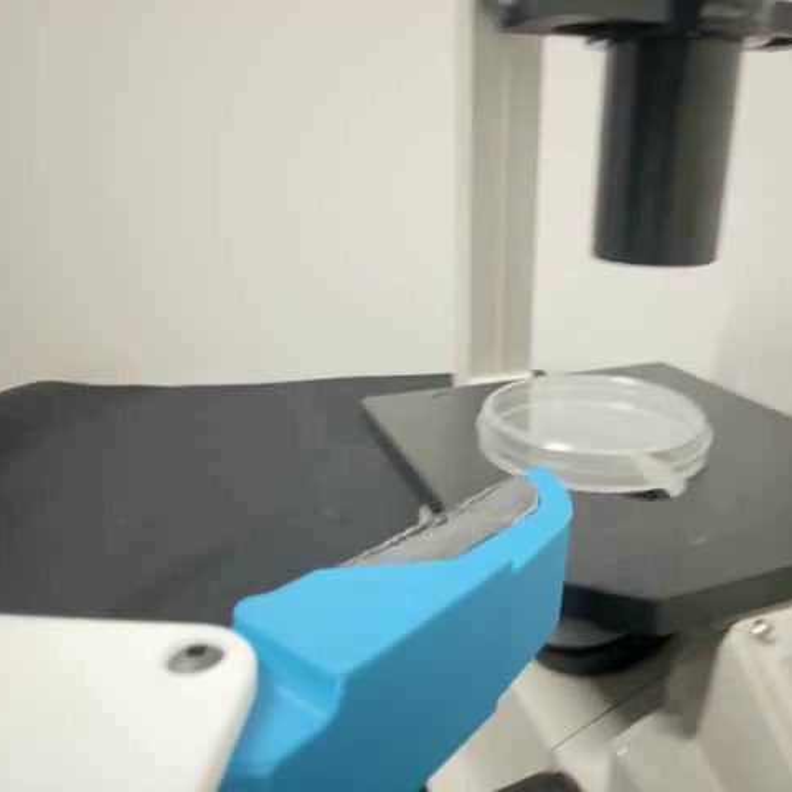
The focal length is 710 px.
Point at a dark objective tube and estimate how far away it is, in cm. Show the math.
Pixel: (669, 83)
Opposite edges: (602, 143), (727, 154)
Size in pixels = √((727 - 602)² + (154 - 143)²) = 125 px
Actual size ≈ 4.1 cm
Depth = focal length · actual size / size in pixels = 710 · 4.1 / 125 = 23.3 cm
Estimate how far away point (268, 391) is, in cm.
90.5
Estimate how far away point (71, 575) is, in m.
0.520
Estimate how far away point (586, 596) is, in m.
0.200
